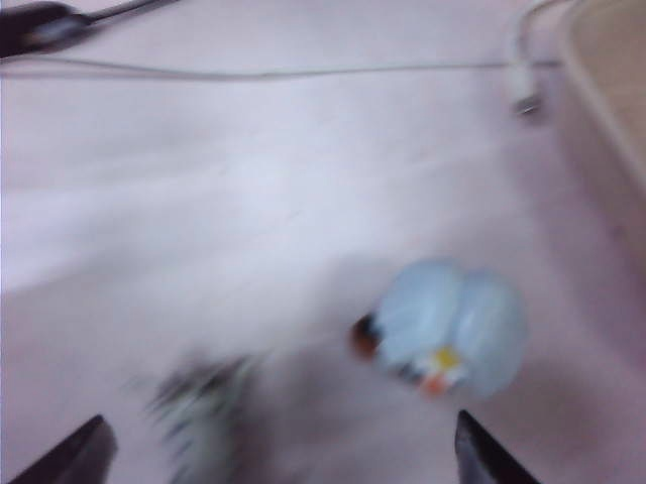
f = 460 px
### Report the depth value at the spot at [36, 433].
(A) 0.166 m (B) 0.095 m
A

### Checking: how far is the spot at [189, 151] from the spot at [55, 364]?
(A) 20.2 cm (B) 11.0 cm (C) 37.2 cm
B

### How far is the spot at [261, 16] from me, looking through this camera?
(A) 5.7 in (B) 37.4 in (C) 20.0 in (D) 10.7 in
D

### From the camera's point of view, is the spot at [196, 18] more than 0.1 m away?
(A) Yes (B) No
A

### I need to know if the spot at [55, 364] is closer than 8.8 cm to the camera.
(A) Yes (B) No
B

